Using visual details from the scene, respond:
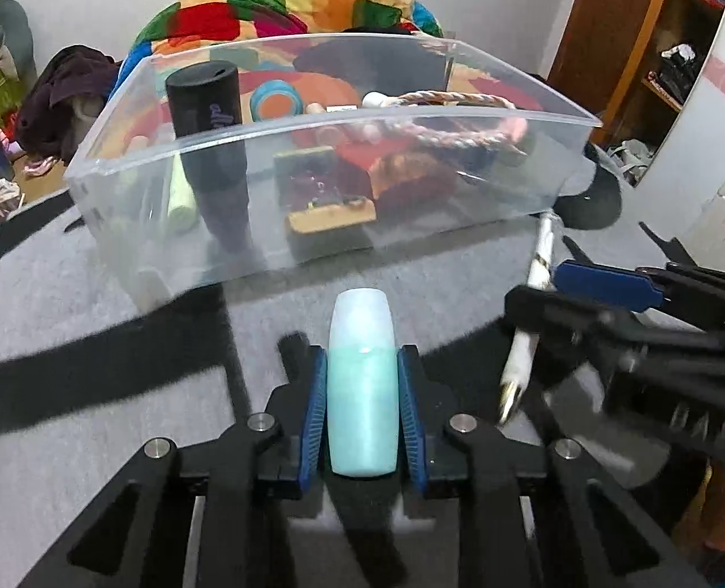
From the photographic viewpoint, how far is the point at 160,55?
163 mm

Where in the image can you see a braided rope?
(454,100)

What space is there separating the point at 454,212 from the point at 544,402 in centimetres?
10.1

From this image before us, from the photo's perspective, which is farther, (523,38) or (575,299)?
(523,38)

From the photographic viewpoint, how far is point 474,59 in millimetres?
223

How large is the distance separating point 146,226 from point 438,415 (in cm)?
11.3

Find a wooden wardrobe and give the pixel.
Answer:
[664, 18]

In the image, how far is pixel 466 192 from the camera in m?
0.16

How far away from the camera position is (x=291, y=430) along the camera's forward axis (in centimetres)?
8.0

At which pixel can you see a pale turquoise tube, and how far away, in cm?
[362,403], 10.5 cm

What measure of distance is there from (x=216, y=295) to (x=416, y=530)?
12.2 cm

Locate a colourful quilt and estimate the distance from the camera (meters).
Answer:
(307,1), 0.582 meters

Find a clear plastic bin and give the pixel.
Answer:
[307,239]

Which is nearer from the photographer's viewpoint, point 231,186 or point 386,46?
point 231,186

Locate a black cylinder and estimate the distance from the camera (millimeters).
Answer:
(211, 131), 93 millimeters

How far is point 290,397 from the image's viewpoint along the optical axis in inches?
3.64

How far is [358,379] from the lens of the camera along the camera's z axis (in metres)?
0.11

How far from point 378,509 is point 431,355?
6.4 centimetres

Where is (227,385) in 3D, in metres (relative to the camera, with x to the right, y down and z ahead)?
(-0.050, 0.035, 0.120)

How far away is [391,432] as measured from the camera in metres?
0.10

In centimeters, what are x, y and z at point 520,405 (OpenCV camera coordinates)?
(6.2, 4.5, 12.3)

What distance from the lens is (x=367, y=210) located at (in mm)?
146

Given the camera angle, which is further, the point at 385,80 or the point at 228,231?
the point at 385,80
